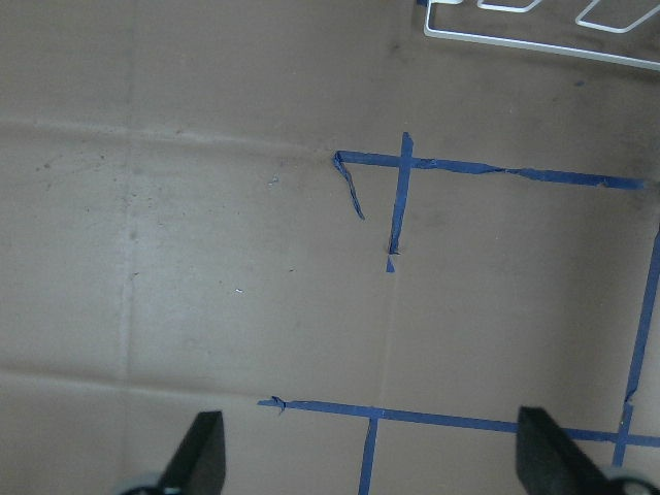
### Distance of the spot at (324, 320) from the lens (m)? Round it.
0.45 metres.

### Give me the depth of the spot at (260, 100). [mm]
430 millimetres.

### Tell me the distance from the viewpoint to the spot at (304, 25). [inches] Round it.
17 inches.

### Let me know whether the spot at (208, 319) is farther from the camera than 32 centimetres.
Yes.

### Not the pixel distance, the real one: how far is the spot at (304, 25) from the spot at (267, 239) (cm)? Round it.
19 centimetres.

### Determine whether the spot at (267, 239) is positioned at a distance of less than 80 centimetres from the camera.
Yes.

